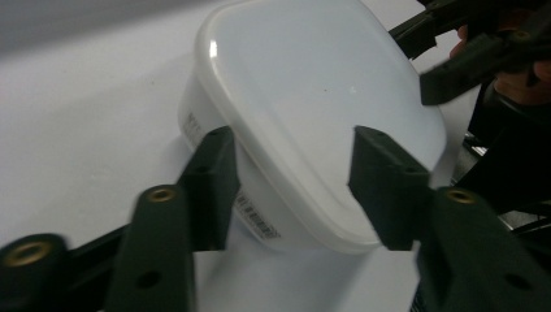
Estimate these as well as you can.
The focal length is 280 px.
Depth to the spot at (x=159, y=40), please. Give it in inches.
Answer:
It's roughly 7.8 in from the lens.
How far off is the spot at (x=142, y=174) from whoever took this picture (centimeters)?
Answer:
Roughly 14.6 cm.
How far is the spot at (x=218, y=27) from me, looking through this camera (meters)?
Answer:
The camera is 0.122 m from the spot at (x=218, y=27).
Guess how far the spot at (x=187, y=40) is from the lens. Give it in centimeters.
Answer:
20.8 cm.
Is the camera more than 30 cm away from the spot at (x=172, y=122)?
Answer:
No.
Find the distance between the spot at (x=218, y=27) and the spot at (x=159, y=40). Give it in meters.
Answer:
Somewhere around 0.098 m.
